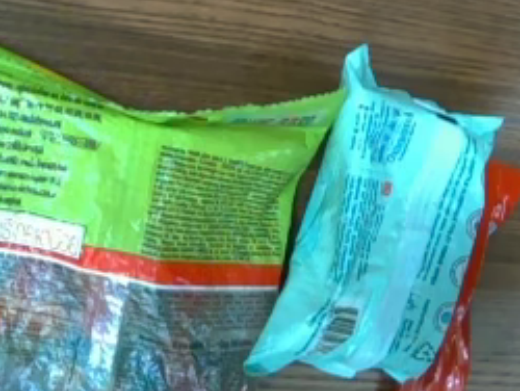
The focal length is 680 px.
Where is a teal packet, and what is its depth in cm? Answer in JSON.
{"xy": [360, 317], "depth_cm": 24.8}
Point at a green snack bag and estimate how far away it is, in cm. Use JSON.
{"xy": [107, 223], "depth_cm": 23.0}
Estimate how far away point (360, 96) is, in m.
0.247
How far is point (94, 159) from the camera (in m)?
0.227
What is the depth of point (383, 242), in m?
0.250
